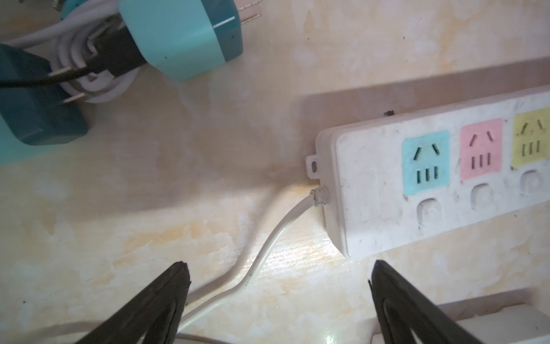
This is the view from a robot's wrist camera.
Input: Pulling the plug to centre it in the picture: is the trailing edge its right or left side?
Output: Left.
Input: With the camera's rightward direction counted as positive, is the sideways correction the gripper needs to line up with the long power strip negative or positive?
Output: Positive.
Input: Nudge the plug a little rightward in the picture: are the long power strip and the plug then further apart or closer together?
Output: Closer together.
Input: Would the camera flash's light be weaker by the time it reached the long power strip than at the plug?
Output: Yes.
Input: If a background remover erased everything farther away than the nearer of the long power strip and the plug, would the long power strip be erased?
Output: Yes.
